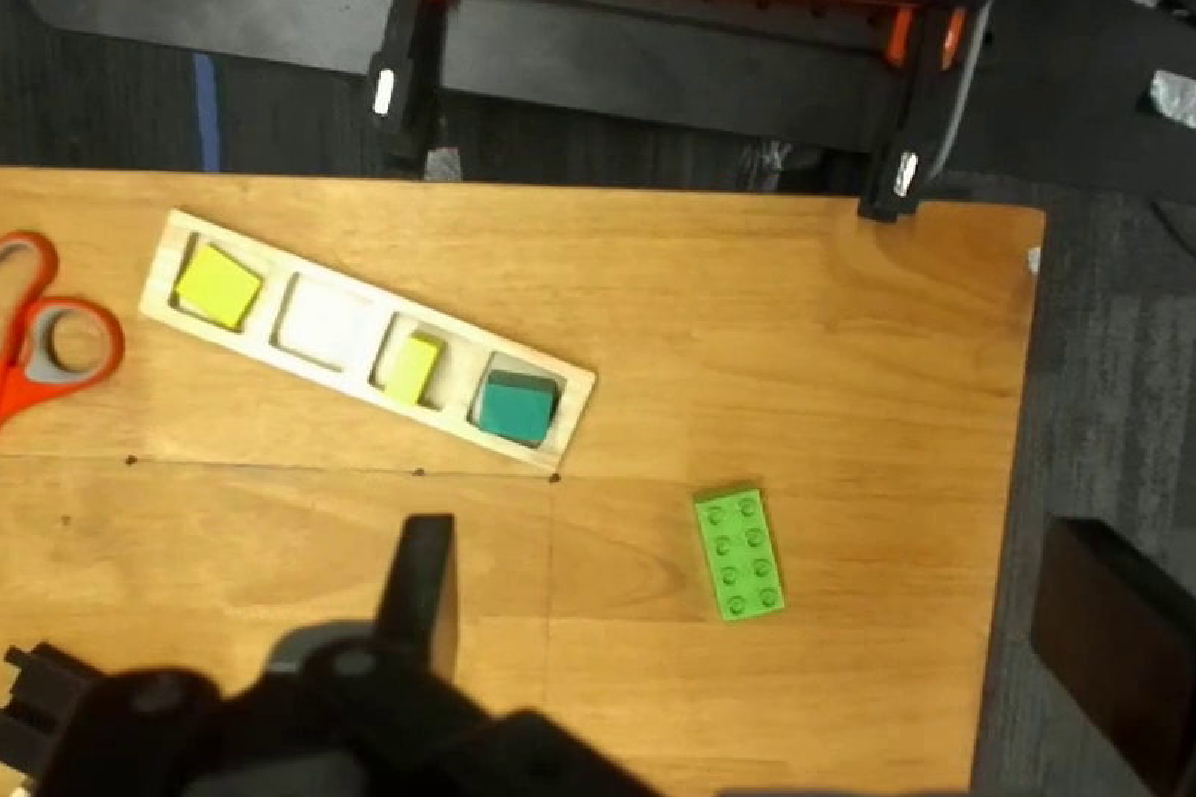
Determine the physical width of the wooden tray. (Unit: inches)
2.1 in
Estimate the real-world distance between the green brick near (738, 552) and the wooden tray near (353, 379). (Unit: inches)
8.1 in
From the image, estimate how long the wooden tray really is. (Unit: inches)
8.5 in
